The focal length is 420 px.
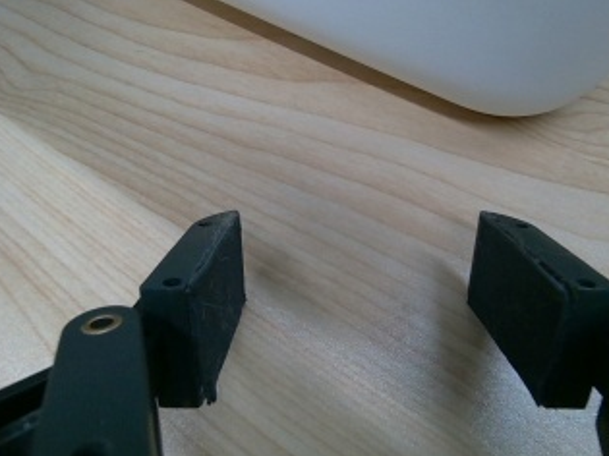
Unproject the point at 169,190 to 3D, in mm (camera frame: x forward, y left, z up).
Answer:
(124, 39, 11)

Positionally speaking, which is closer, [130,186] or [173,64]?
[130,186]

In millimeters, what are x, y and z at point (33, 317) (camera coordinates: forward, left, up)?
(107, 67, -22)

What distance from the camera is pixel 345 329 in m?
0.10

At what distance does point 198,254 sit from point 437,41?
8.7cm

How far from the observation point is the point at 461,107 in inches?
5.35

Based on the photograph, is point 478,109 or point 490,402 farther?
point 478,109

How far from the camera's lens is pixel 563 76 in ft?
0.35

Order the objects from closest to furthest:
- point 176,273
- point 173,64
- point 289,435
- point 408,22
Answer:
point 176,273, point 289,435, point 408,22, point 173,64

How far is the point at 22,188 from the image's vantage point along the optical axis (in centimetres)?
12.6

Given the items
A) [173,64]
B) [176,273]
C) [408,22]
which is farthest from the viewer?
[173,64]

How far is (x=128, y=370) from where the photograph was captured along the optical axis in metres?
0.06

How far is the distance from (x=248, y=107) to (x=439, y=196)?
0.07 m

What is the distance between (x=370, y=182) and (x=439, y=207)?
0.02 metres

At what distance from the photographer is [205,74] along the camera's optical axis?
0.15m

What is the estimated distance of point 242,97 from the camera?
0.14m

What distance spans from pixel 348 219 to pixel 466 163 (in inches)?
1.63

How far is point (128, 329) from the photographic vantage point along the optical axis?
0.06 m

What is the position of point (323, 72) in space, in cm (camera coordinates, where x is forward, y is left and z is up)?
(14.6, -0.7, 5.4)

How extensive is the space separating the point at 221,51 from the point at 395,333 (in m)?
0.12

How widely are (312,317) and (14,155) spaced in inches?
4.15

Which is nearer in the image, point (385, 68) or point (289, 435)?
point (289, 435)

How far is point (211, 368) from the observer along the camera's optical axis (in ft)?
0.24
